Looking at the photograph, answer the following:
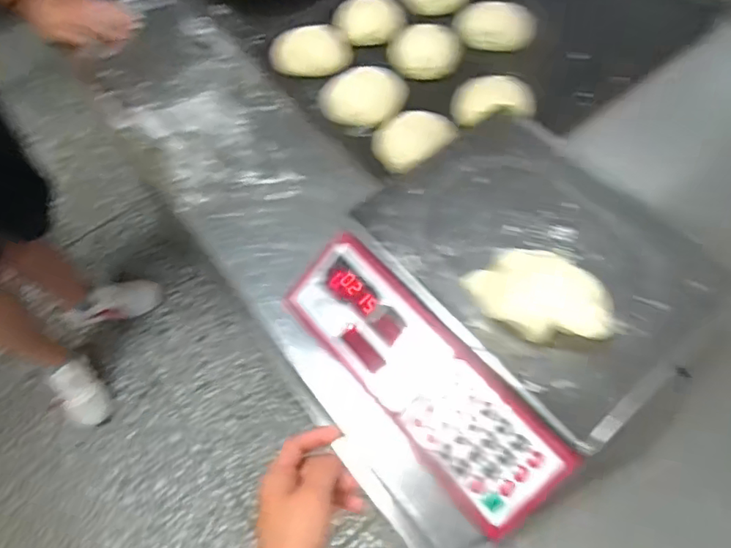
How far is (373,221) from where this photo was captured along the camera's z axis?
52.8cm

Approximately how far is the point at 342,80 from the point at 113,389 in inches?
40.85

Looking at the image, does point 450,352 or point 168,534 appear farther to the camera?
point 168,534

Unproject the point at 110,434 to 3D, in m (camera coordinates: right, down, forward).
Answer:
(-0.617, 0.388, 1.343)

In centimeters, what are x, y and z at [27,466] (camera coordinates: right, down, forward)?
(-80.0, 45.5, 131.2)

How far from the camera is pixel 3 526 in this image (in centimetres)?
124.3

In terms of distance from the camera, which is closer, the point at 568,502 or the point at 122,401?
the point at 568,502

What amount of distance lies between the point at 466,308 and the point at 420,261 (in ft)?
0.203

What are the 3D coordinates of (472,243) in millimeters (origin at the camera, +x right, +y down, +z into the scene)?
(98, -28, 510)

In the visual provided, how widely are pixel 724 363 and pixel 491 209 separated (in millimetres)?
261

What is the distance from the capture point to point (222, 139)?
29.09 inches

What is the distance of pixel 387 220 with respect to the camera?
1.737 feet

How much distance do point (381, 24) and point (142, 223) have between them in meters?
1.106

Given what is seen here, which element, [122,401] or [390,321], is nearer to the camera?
[390,321]

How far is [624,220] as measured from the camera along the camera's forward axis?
50.5 cm

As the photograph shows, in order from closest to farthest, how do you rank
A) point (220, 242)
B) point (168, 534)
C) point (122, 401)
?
point (220, 242), point (168, 534), point (122, 401)

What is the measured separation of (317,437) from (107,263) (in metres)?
1.358

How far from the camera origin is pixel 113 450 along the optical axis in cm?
132.5

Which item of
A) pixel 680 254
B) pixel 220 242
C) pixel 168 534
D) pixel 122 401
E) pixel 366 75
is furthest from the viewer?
pixel 122 401

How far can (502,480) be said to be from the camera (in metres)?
0.456

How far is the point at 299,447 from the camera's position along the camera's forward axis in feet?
1.373

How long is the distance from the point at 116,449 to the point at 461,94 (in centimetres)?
114.2

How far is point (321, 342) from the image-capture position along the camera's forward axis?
555 millimetres
